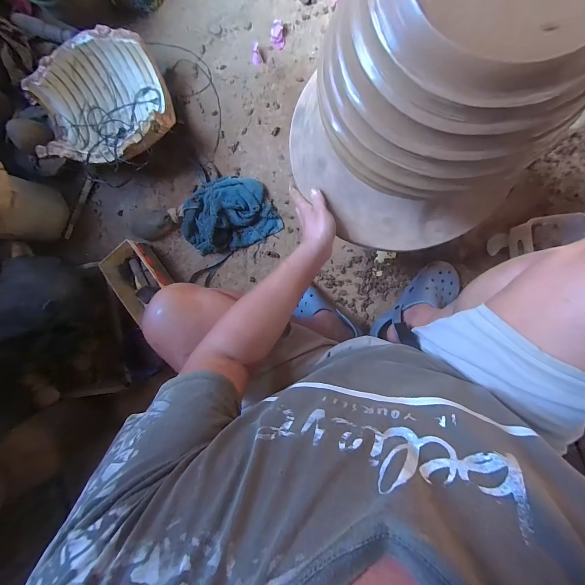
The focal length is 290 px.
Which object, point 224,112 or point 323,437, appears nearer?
point 323,437

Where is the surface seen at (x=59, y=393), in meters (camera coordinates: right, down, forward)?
(-0.683, 0.291, 0.821)

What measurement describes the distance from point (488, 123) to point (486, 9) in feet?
0.260

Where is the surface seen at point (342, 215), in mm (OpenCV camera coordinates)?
(93, -148, 547)

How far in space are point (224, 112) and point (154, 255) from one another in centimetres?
46.7

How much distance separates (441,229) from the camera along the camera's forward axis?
0.520 metres

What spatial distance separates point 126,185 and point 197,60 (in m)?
0.415

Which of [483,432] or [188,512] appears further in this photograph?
[483,432]

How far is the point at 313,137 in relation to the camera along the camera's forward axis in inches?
20.80

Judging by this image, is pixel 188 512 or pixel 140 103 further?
pixel 140 103

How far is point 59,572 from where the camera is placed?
0.165m

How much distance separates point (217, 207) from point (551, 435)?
755mm

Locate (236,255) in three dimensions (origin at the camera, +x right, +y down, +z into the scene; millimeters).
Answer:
(-166, -112, 840)

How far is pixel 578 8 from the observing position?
0.202 m

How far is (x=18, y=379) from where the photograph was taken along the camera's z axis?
73.4 cm

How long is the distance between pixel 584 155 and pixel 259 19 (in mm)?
916

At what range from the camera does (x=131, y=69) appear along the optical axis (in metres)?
0.745

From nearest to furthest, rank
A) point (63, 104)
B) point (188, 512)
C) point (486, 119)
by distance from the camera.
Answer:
point (188, 512), point (486, 119), point (63, 104)

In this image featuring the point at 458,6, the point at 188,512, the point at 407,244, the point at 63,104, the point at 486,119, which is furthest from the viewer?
the point at 63,104

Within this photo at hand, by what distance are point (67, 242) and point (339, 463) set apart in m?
1.066

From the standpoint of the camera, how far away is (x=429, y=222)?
52.6 centimetres

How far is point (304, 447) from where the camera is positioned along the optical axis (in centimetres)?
24.0

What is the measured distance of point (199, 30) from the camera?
2.597 feet
